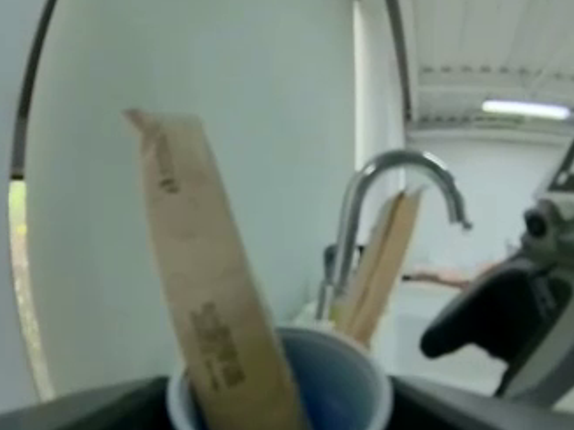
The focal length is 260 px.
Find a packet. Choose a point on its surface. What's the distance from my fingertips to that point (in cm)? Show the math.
Where the fingertips would meet: pixel (293, 367), depth ≈ 11.0 cm
Packet: pixel (211, 301), depth ≈ 9.3 cm
Ahead = object depth - fingertip depth = 9.3 - 11.0 = -1.7 cm
Right of the fingertips ≈ -3.1 cm
Down from the fingertips ≈ -3.3 cm
Distance = sqrt(ahead^2 + right^2 + down^2) = sqrt((-1.7)^2 + (-3.1)^2 + (-3.3)^2) = 4.8 cm
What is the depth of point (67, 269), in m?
0.224
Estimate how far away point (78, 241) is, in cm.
23.4
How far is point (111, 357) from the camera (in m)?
0.267
